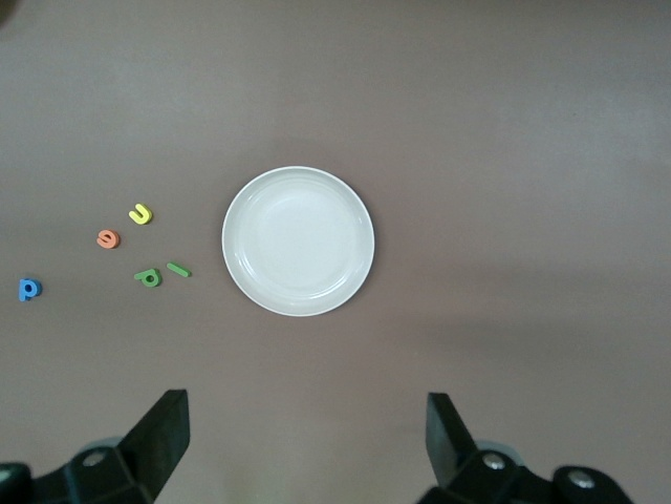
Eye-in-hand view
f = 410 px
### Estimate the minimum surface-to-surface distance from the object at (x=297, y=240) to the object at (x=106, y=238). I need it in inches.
about 5.9 inches

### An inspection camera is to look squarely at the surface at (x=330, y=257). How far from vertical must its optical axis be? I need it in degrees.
about 2°

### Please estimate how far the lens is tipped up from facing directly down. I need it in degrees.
about 12°

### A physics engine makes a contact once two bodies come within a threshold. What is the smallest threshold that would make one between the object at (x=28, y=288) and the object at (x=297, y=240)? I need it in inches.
about 11.0 inches

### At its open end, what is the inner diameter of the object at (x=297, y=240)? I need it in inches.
about 7.4 inches

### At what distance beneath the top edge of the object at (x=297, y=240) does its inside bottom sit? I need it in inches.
about 0.8 inches

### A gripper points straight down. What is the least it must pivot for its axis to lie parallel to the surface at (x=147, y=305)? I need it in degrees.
about 90°

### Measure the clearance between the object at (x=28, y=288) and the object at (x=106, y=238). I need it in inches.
about 4.4 inches

